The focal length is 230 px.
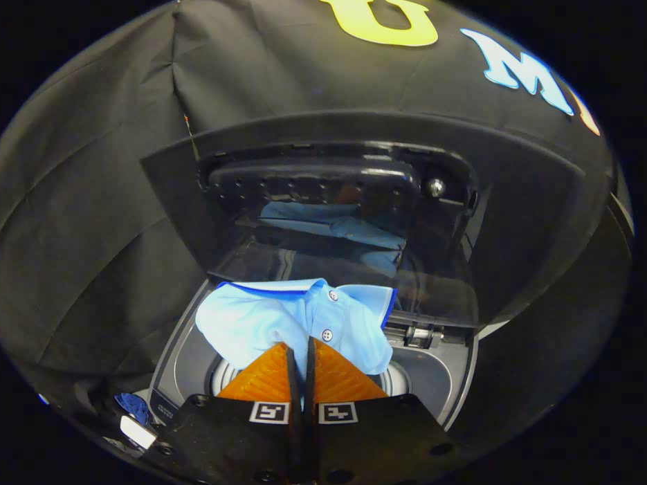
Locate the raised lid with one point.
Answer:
[342,223]

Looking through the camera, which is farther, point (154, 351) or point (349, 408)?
point (154, 351)

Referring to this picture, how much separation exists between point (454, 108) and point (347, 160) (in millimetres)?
596

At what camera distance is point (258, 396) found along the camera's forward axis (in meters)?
0.069

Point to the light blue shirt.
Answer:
[290, 319]

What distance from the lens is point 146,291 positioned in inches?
21.77

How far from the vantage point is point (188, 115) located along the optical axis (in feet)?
1.570

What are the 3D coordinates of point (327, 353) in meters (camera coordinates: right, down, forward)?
(0.003, 0.072, 0.114)

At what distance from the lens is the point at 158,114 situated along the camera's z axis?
404 millimetres

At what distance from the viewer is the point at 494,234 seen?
0.460 ft

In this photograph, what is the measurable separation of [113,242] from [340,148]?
679 mm

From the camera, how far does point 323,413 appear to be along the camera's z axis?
0.057 metres

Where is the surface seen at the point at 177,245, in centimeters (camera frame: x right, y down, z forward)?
(-45.3, 0.7, 60.3)

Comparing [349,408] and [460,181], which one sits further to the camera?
[460,181]

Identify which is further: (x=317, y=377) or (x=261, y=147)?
(x=261, y=147)

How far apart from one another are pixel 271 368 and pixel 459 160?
16.6 cm

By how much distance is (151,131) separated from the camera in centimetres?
41.6

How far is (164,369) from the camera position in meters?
0.187

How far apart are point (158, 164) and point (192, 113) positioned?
0.525 metres
